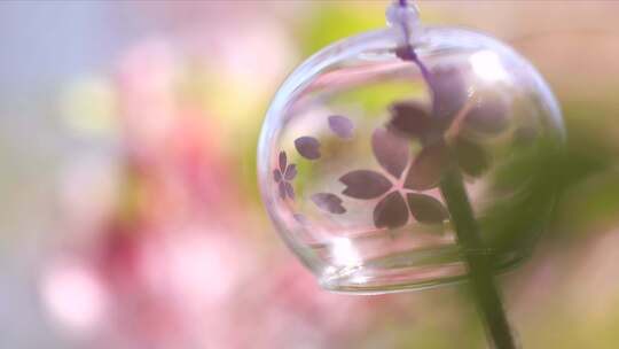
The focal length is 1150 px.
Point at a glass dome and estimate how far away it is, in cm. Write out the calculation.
Pixel: (402, 155)
Edge pixels: (269, 212), (551, 93)
Size in the image = √((551 - 269)² + (212 - 93)²) = 306 px
Real size ≈ 7.9 cm
Depth = focal length × real size / size in the image = 1150 × 7.9 / 306 = 29.7 cm
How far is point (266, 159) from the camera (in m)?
0.316
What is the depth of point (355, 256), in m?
0.307
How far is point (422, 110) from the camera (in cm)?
28.7
